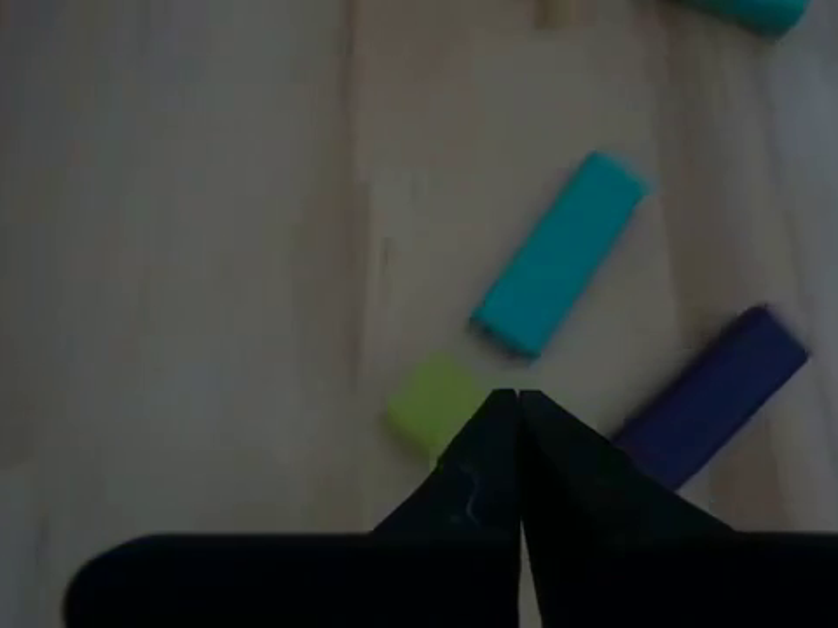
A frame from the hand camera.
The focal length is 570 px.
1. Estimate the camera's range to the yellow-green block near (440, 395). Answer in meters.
0.166
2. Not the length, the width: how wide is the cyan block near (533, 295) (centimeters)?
2.4
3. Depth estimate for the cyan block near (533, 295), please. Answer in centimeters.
17.9
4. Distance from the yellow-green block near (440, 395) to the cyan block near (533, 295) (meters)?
0.043
